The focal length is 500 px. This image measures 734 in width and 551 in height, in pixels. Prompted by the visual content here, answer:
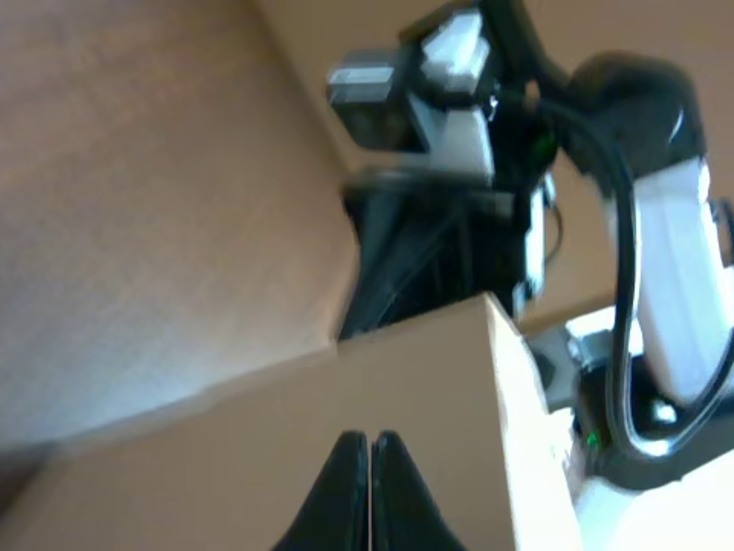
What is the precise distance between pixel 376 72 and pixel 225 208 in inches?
12.47

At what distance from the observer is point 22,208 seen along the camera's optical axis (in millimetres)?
293

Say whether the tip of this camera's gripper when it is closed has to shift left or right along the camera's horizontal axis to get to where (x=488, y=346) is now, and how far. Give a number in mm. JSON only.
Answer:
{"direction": "right", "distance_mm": 38}

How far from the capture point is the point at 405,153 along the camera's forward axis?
0.762 ft

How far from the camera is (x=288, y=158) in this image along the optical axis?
2.170 feet

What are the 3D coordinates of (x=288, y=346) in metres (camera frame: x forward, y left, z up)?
(0.495, 0.078, -0.071)

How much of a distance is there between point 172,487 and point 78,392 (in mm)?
132

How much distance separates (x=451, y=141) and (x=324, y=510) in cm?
19.2

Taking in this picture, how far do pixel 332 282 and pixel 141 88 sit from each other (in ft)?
1.023

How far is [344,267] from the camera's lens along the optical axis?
70.1cm

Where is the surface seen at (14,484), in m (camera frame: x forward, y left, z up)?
(0.237, 0.168, -0.100)

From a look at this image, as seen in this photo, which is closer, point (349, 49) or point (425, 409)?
point (425, 409)

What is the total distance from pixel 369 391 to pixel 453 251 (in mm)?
89

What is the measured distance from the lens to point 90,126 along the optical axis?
1.204ft

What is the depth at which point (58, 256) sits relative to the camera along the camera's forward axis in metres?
0.304

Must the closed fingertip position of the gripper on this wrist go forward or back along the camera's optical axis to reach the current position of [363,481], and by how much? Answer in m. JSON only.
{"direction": "back", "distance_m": 0.019}

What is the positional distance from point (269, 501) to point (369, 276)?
9.9 cm

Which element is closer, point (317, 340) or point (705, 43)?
point (317, 340)

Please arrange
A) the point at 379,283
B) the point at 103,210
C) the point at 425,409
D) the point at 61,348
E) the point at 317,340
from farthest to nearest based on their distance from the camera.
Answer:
the point at 317,340 > the point at 103,210 > the point at 61,348 > the point at 379,283 > the point at 425,409

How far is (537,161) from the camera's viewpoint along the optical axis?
280mm

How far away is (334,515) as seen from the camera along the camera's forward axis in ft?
0.205

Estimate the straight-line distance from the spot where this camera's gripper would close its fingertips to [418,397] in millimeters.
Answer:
63

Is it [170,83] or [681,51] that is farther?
[681,51]

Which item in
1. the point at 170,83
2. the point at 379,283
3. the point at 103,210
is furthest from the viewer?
the point at 170,83

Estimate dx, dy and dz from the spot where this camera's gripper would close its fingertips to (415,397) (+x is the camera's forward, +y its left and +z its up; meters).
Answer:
(0.062, -0.015, -0.004)

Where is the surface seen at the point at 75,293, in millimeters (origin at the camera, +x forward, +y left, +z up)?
(304, 178, -11)

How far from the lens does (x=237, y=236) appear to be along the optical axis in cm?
48.8
